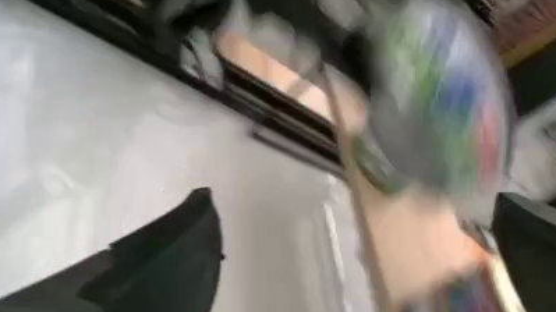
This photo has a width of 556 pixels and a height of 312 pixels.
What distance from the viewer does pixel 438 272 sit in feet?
1.410

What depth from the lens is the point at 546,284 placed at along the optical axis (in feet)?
0.270

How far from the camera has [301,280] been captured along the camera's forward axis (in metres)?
0.525

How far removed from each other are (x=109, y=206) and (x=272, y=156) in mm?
255

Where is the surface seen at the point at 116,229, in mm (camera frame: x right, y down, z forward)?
(-137, 62, 405)

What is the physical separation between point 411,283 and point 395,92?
0.235m

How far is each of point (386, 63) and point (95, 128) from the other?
1.088ft

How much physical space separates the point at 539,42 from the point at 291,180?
401.9 centimetres

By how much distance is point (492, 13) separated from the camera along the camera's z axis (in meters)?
3.966

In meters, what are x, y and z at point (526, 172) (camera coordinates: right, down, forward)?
(2.608, 0.173, 4.465)

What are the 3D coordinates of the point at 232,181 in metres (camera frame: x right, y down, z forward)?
(-0.052, 0.030, 0.537)

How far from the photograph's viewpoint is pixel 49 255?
0.357 metres

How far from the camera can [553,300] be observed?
0.081m

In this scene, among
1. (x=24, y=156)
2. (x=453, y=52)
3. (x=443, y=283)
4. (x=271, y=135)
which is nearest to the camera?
(x=453, y=52)

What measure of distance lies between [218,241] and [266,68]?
63.2cm

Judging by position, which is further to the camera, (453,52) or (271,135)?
(271,135)

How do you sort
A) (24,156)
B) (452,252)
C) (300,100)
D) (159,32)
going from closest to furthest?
(24,156) < (452,252) < (159,32) < (300,100)

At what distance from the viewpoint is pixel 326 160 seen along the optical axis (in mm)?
714

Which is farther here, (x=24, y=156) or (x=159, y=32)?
(x=159, y=32)

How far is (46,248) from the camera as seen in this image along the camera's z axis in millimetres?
357

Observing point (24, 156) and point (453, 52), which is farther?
point (24, 156)

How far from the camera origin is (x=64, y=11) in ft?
1.605

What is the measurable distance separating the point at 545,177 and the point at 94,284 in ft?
16.760
